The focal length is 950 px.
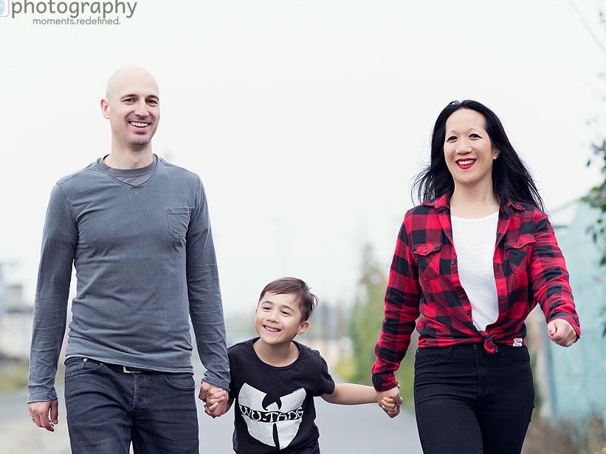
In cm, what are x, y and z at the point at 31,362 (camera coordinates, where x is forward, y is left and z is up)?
(357, 102, -51)

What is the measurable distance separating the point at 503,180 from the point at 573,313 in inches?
28.9

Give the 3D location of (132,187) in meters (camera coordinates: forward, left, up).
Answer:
(3.68, 0.66, 0.15)

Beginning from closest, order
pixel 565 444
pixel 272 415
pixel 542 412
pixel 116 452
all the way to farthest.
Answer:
pixel 116 452
pixel 272 415
pixel 565 444
pixel 542 412

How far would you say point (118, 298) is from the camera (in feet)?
11.7

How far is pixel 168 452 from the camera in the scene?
360cm

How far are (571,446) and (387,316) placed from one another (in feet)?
16.7

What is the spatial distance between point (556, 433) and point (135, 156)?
20.3 feet

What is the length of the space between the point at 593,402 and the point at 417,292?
5.29m

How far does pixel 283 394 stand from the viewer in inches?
164

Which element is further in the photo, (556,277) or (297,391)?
(297,391)

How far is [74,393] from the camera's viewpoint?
346 cm

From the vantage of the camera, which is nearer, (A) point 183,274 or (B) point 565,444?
(A) point 183,274

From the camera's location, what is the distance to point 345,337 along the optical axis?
37.2 m

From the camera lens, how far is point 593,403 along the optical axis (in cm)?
853

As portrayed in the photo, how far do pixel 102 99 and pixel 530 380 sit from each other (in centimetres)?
201

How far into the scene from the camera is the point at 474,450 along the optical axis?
11.4 feet

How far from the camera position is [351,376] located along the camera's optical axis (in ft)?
84.8

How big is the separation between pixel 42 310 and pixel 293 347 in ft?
4.05

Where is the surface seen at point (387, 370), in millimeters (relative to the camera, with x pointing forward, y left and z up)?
(4067, -362, -613)

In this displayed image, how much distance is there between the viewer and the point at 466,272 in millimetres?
3627

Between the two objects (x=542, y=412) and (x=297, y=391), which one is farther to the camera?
(x=542, y=412)

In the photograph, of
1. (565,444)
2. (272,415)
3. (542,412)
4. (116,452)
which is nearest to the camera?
(116,452)
